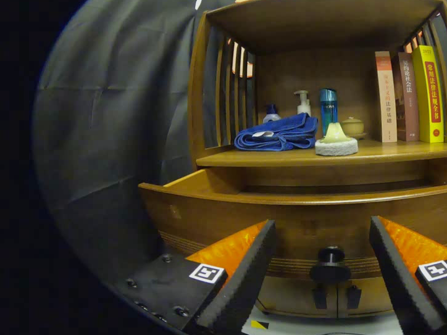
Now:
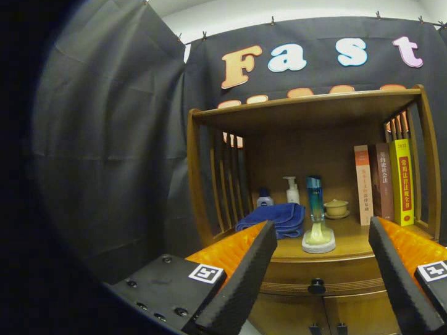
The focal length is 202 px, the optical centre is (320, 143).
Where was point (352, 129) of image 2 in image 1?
[371, 50]
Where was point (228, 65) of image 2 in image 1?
hidden
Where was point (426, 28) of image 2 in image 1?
out of view
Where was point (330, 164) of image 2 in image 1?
[346, 81]
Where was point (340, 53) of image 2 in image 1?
out of view
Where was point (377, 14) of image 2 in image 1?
out of view
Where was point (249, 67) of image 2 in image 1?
hidden
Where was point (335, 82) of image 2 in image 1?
hidden
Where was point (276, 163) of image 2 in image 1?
[287, 81]
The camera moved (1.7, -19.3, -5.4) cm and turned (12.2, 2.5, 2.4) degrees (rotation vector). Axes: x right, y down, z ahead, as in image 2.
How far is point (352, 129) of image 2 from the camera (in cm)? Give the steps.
Match in image 1: (371, 50)
Lens distortion: too large to triangulate
Estimated depth ≈ 80.0 cm
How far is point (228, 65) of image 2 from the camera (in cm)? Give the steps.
Match in image 1: hidden, so can't triangulate
Estimated depth ≈ 132.7 cm
